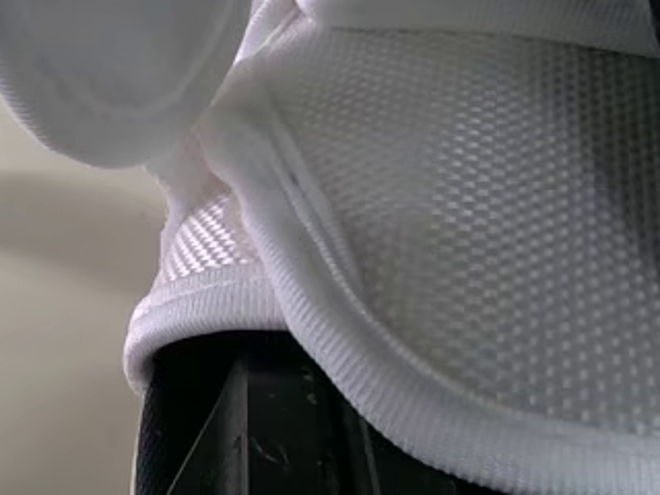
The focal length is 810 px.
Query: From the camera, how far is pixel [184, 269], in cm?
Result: Roughly 8.3 centimeters
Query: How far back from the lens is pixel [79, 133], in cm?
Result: Roughly 7.7 centimeters
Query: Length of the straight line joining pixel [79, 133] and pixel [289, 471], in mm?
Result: Roughly 39 millimeters
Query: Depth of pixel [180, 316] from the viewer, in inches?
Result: Roughly 3.1 inches
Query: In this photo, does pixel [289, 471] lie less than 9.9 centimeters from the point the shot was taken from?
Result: Yes
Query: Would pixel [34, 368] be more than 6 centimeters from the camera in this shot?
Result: Yes
